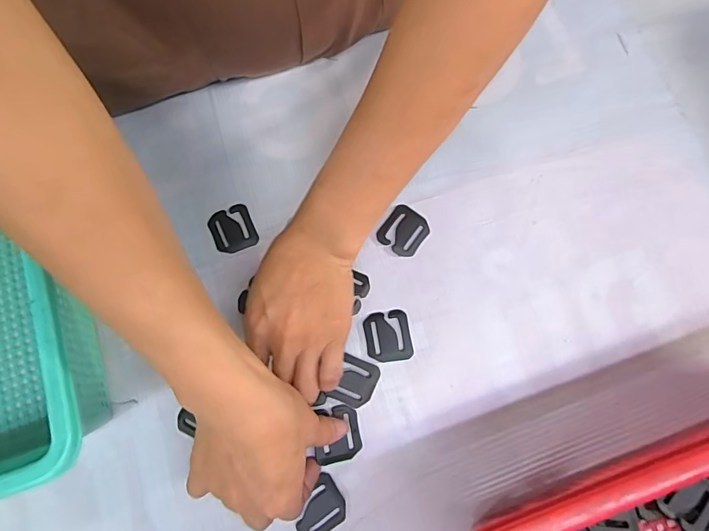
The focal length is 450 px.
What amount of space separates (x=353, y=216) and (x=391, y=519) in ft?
0.71

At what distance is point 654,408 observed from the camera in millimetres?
325

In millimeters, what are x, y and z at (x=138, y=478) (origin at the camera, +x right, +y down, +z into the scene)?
(-159, 156, 333)

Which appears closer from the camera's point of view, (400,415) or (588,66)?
(400,415)

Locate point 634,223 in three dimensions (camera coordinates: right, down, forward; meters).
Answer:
(0.232, -0.035, 0.376)

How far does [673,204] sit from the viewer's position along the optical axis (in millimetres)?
378

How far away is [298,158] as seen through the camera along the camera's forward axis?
1.265 feet

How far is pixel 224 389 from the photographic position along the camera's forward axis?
0.778 feet

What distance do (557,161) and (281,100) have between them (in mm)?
248

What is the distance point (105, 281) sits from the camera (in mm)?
212

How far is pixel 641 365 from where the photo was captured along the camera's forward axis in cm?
34.3

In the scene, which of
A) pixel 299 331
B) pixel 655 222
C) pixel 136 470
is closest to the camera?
pixel 299 331

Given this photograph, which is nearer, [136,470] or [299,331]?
[299,331]

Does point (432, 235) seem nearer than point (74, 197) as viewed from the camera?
No

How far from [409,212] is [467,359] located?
0.13 m

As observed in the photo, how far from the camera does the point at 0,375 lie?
0.35 m

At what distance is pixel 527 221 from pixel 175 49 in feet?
0.98

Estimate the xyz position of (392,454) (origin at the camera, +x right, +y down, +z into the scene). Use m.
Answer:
(0.028, 0.139, 0.333)

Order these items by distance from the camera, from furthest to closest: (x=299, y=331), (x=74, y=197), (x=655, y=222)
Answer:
(x=655, y=222) → (x=299, y=331) → (x=74, y=197)

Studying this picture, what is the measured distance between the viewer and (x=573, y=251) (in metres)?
0.37

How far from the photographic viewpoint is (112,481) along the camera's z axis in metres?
0.33

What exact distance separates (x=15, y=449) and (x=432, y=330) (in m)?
0.32

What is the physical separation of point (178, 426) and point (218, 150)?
229mm
